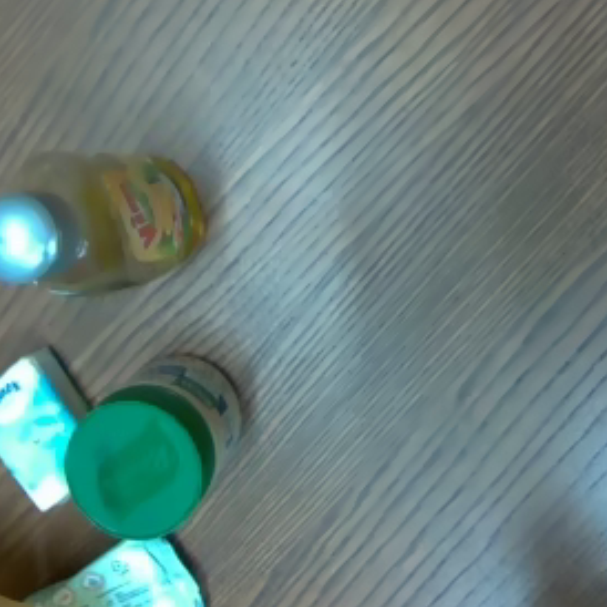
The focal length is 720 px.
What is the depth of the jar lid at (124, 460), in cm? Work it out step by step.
Real size ~ 6.4 cm
Endpoints: (85, 420), (185, 521)
Size in the image = sqrt((185 - 85)**2 + (521 - 420)**2) = 142 px
Distance = focal length * real size / size in the image = 720 * 6.4 / 142 = 32.5 cm
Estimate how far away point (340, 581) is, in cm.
39.8
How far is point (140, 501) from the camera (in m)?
0.325
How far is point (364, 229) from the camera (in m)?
0.383
